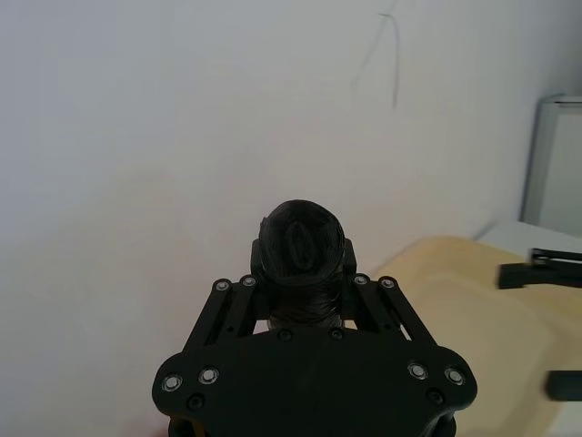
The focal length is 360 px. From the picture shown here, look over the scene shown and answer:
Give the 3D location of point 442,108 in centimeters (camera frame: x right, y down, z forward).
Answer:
(22.7, -16.6, 53.1)

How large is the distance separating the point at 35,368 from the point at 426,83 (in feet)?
1.746

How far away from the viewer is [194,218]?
33.0cm

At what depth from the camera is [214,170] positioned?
0.328 meters

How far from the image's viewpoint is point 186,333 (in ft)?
1.156

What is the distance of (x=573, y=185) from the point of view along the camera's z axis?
2.659 feet

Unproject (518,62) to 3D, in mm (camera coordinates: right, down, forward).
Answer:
(429, -295, 664)

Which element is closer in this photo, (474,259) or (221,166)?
(221,166)

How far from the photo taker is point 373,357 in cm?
10.6

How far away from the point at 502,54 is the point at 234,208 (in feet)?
1.853

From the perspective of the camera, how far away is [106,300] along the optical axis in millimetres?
296

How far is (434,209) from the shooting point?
0.603m

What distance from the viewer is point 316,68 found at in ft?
1.188

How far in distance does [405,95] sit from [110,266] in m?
0.398

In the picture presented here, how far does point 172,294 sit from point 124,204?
9.7 centimetres

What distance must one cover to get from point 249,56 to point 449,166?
1.369ft

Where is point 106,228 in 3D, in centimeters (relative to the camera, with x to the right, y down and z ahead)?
(-14.6, 0.7, 28.3)

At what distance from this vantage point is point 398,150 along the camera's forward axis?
49.1 cm

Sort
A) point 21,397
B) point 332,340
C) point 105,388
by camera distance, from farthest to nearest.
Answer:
1. point 105,388
2. point 21,397
3. point 332,340

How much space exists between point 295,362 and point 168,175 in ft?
0.780

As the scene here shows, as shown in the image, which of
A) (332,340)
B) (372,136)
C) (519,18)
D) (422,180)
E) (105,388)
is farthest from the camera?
(519,18)

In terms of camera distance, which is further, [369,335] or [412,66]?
[412,66]
